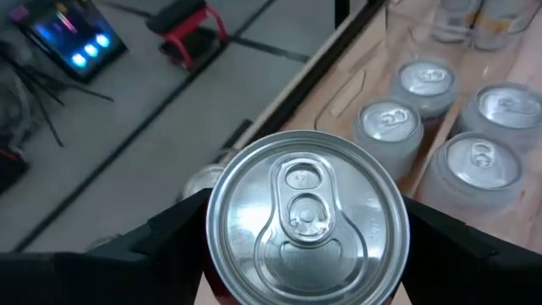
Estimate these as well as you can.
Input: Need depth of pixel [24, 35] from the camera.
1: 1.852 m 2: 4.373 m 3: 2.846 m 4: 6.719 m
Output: 1: 1.852 m
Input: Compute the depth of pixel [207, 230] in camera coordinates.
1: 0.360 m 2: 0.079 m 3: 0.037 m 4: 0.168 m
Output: 2: 0.079 m
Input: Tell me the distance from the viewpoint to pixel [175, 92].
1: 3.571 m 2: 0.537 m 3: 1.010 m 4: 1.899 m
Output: 4: 1.899 m
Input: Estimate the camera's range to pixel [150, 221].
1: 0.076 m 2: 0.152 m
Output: 1: 0.076 m
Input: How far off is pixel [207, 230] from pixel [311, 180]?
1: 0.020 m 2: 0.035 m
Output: 2: 0.035 m
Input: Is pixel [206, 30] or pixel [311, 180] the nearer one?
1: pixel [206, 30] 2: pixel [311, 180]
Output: 2: pixel [311, 180]
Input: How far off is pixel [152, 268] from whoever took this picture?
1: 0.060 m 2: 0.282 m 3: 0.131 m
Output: 1: 0.060 m
